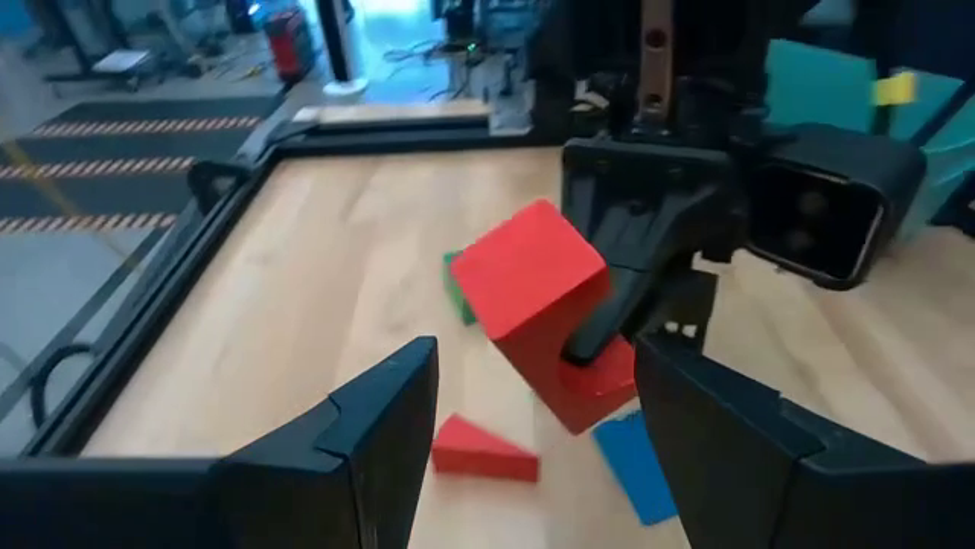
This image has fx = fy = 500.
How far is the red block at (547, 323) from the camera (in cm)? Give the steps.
Actual span ~ 2.9 cm
Edges: (505, 353), (609, 281)
Span in the image = sqrt((609 - 505)**2 + (353 - 281)**2) = 126 px
Depth = focal length * actual span / span in the image = 500 * 2.9 / 126 = 11.5 cm
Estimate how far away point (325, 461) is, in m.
0.058
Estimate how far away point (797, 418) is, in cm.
6.6
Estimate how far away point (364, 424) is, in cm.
6.7
